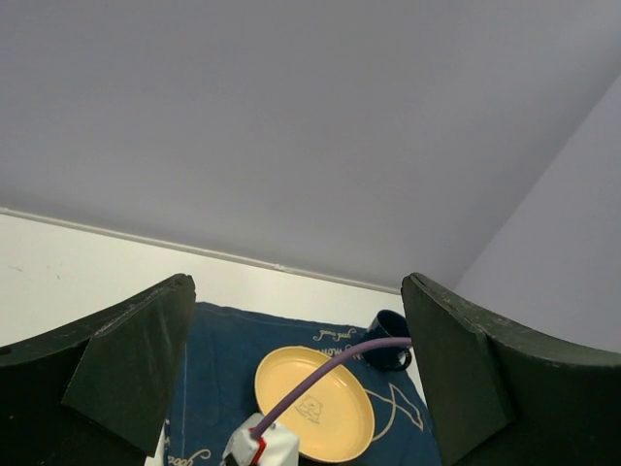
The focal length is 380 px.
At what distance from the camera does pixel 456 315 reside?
0.098m

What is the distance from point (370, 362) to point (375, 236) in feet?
1.049

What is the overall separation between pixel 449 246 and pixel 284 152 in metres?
0.536

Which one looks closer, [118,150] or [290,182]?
[118,150]

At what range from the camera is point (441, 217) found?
95.3 cm

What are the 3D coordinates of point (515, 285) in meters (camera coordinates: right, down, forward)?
(0.517, 0.121, 0.963)

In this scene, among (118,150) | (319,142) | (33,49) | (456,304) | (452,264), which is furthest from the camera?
(452,264)

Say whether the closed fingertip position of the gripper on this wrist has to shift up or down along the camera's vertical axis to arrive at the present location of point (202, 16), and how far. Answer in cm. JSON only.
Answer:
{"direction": "up", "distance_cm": 36.3}

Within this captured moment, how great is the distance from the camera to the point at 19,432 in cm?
6.4

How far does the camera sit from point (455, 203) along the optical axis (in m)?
0.938

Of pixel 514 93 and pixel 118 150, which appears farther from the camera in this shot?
pixel 514 93

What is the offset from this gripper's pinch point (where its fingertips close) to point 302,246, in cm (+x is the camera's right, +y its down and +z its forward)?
(-2.0, 0.2, 74.2)

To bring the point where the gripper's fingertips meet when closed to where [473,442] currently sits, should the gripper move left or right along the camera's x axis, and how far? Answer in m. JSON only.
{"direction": "right", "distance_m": 0.043}

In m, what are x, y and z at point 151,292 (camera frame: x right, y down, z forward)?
(-0.051, 0.017, 0.120)

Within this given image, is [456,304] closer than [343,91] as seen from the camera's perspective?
Yes

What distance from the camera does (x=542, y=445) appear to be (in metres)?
0.065

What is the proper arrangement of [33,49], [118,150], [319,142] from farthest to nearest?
[319,142] → [118,150] → [33,49]

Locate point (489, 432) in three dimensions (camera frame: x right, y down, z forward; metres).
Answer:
(0.037, 0.041, 0.080)

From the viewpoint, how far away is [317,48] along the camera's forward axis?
65.4 cm

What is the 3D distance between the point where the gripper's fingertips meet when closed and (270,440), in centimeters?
19.8

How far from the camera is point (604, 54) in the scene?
2.642 feet

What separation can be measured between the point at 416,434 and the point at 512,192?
0.654 m

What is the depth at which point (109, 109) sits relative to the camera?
0.628m

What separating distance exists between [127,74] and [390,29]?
45.2cm

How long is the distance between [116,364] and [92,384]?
0.010m

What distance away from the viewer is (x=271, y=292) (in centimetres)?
79.5

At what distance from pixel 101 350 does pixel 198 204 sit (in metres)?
0.709
